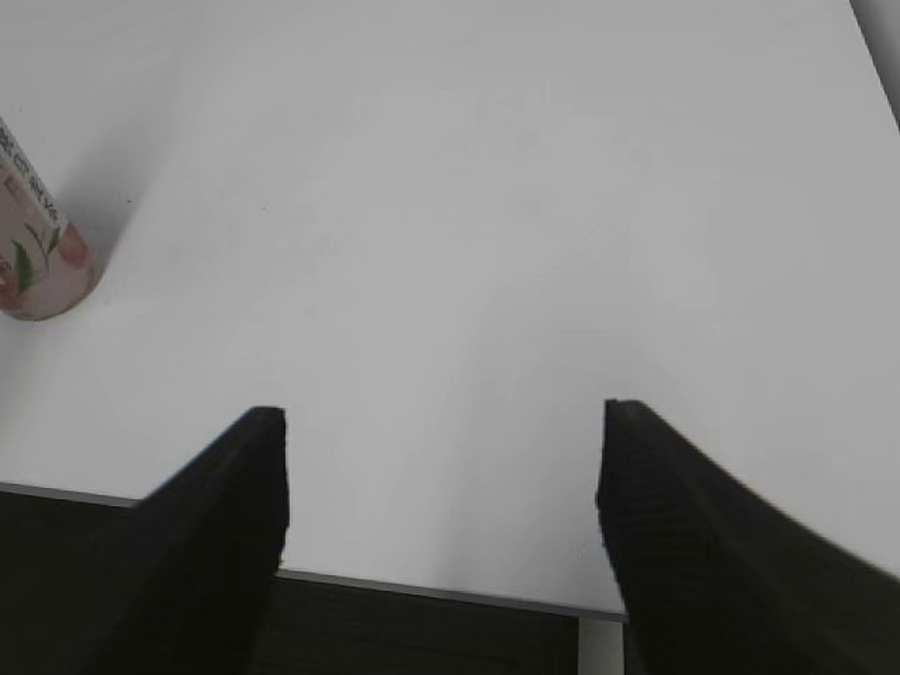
Is the bottle at [48, 273] on the gripper's right or left side? -> left
